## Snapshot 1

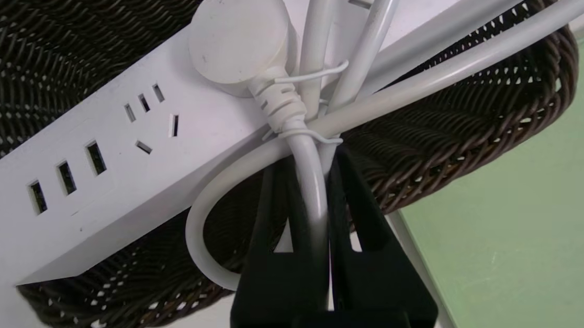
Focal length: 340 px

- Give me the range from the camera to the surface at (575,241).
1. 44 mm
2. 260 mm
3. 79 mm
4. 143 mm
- 2.
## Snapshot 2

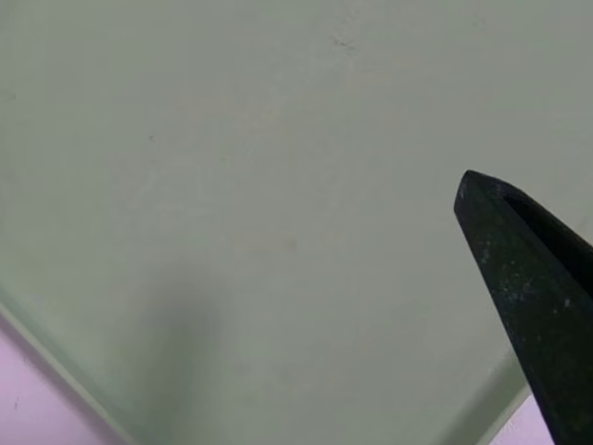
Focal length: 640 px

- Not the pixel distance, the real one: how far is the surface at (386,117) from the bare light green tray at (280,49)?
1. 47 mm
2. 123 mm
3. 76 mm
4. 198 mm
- 1.
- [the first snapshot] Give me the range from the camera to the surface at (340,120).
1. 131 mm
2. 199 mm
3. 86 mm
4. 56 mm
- 1.
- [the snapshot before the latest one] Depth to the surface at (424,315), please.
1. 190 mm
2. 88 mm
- 2.
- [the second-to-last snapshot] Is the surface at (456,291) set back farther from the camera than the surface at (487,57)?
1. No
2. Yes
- 2.
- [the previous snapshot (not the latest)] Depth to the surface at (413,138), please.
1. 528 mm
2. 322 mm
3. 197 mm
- 3.
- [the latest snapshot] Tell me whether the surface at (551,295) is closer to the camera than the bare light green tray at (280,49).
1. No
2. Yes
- 2.
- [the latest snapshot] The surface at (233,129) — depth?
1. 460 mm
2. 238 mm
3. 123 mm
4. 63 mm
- 2.
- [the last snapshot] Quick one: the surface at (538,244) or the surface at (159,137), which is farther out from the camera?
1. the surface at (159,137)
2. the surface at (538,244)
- 1.
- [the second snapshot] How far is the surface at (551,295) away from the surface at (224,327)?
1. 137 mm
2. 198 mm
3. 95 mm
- 1.
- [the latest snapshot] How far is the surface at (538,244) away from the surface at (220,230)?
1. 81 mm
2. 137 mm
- 2.
